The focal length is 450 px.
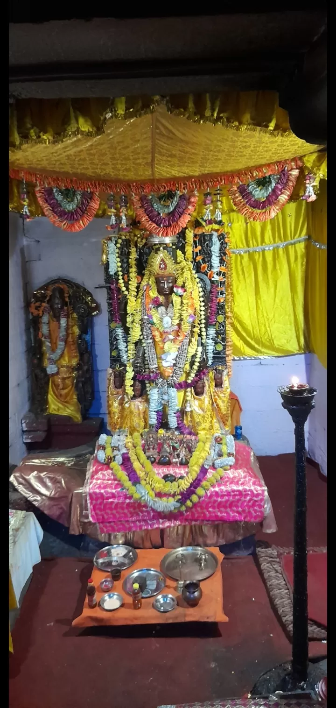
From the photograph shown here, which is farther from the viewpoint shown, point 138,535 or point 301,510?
point 138,535

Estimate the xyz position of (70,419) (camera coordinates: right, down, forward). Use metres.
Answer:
(-1.07, 0.72, 4.91)

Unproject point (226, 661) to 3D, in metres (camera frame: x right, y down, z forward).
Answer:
(0.35, 1.84, 2.68)

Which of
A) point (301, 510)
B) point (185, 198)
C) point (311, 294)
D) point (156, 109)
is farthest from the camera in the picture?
point (311, 294)

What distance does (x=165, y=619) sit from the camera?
9.21 ft

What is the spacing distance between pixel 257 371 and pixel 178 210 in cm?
249

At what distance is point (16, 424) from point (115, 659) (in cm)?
237

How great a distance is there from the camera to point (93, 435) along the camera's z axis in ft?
16.1

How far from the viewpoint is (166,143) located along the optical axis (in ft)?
7.71

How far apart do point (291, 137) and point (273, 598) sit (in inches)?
114

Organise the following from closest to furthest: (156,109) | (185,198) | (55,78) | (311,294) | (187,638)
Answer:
(55,78) < (156,109) < (187,638) < (185,198) < (311,294)

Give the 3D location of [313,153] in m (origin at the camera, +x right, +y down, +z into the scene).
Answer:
(0.78, -1.07, 2.40)

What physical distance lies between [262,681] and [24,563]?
5.82 feet

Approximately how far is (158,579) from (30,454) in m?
1.90

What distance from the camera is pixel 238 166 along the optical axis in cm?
271

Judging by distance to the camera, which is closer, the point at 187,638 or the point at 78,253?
the point at 187,638

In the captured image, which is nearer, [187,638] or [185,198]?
[187,638]

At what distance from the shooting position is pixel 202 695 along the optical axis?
245 centimetres

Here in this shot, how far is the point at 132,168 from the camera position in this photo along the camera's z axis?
2.76 meters

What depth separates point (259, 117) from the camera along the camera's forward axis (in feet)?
4.66

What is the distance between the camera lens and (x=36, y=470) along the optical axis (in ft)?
12.6

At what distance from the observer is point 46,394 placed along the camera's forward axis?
4.98 meters

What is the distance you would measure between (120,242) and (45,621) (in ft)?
10.2
